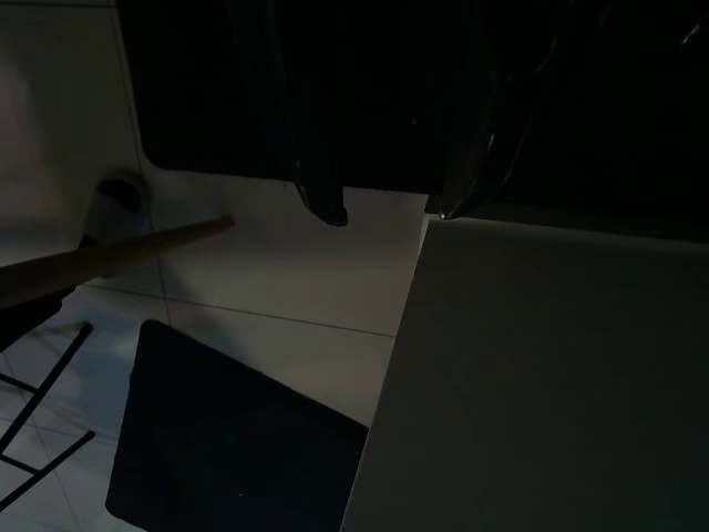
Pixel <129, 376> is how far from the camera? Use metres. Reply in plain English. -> The camera sees pixel <129, 376> at a depth of 1.054 metres.
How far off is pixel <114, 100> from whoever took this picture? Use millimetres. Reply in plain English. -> The depth of pixel <114, 100> is 742 millimetres.
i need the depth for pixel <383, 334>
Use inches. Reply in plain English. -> Seen from the camera, pixel <383, 334> lies at a depth of 33.4 inches.
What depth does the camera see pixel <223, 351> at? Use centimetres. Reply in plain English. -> The estimated depth of pixel <223, 351> from the camera is 96.3 centimetres.
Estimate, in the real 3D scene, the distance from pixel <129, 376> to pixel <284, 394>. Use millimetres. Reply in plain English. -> A straight line from pixel <129, 376> to pixel <284, 394> would be 398 millimetres long.
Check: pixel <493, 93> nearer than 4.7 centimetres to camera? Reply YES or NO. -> NO
